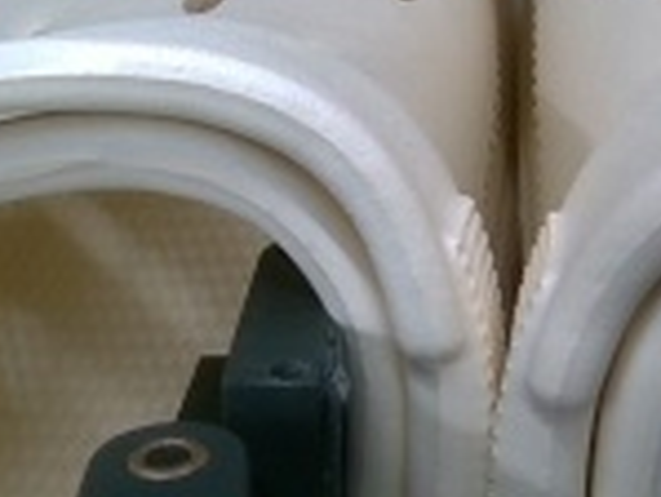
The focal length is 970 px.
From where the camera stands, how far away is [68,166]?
0.091m

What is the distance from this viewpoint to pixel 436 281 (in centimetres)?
8.3

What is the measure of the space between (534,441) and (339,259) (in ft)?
0.076

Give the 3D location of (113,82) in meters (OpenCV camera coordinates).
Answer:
(-0.019, -0.014, 0.085)

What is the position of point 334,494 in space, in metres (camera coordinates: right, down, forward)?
(0.001, 0.020, 0.080)

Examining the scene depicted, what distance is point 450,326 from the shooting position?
0.083 meters

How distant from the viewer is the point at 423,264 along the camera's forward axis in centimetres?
8.3

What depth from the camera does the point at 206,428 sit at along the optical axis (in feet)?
0.254

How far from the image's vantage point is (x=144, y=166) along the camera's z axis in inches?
3.55

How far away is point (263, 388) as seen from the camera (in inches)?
3.05

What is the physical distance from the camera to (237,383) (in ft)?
0.255

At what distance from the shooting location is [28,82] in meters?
0.086

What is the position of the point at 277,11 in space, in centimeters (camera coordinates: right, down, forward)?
(-0.7, -3.2, 13.0)

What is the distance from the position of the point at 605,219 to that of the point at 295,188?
0.027 meters
